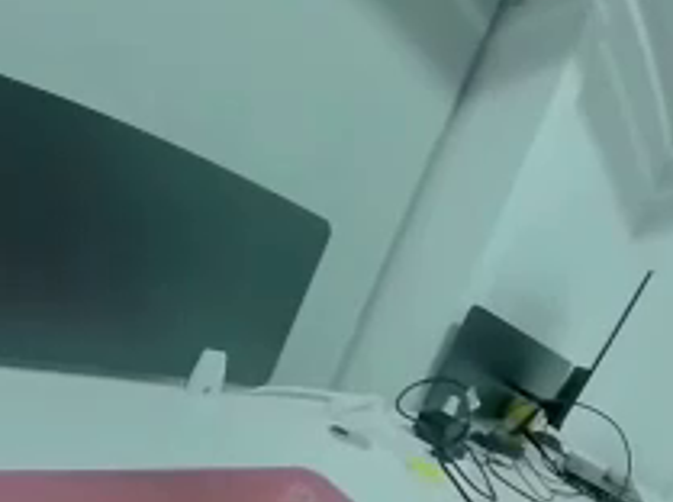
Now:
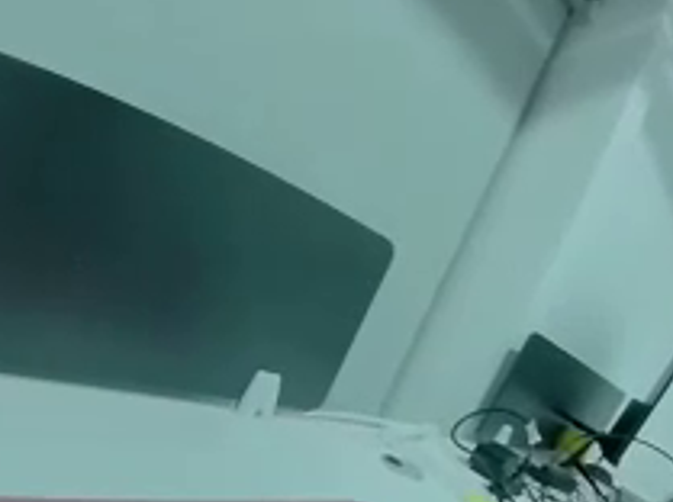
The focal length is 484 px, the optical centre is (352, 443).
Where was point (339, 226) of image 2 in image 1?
[280, 210]
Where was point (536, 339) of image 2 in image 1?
[477, 311]
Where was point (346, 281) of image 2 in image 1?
[287, 262]
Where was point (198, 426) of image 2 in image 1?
[152, 406]
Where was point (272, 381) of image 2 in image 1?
[218, 359]
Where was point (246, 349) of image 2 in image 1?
[193, 329]
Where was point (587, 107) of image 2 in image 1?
[523, 87]
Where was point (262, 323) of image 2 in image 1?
[208, 305]
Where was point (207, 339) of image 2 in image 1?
[156, 322]
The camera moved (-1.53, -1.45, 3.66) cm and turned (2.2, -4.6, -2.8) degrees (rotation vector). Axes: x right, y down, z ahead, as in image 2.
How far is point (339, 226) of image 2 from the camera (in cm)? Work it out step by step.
Same point in image 1: (280, 210)
Lens distortion: too large to triangulate
Estimated depth ≈ 50.1 cm
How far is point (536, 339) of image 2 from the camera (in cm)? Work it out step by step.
Same point in image 1: (477, 311)
Lens distortion: too large to triangulate
Estimated depth ≈ 89.6 cm
